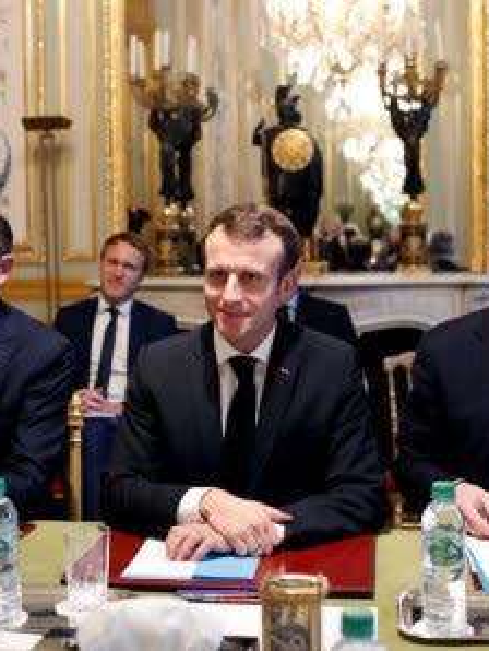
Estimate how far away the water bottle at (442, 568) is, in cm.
156.8
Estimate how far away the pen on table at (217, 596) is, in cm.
164.8
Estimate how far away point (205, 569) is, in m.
1.779
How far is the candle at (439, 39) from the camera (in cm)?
493.0
